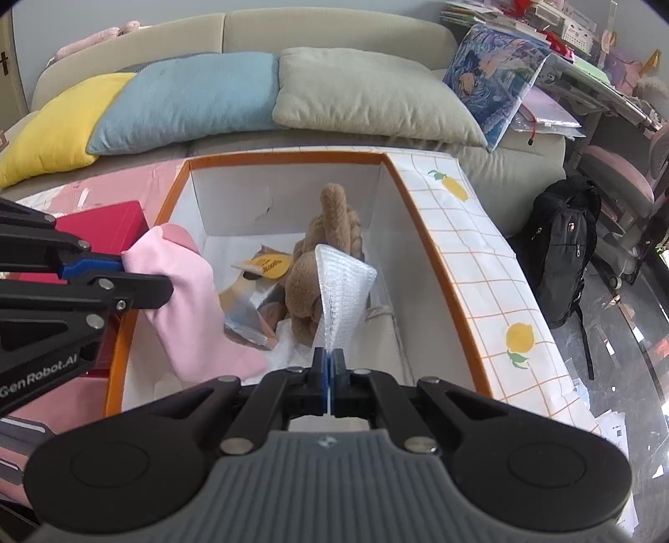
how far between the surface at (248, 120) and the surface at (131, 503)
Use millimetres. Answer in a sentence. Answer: From the surface at (248, 120) to the surface at (131, 503) it is 627 millimetres.
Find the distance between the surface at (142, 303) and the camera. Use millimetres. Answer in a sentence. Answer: The estimated depth of the surface at (142, 303) from the camera is 130 millimetres.
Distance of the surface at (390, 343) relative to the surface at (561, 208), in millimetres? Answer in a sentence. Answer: The direct distance between the surface at (561, 208) and the surface at (390, 343) works out to 681 millimetres.
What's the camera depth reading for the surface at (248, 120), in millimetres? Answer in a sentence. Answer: The photo places the surface at (248, 120) at a depth of 538 millimetres.
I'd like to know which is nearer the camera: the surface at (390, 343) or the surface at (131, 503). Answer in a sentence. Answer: Looking at the surface at (390, 343) and the surface at (131, 503), the camera sits closer to the surface at (131, 503).
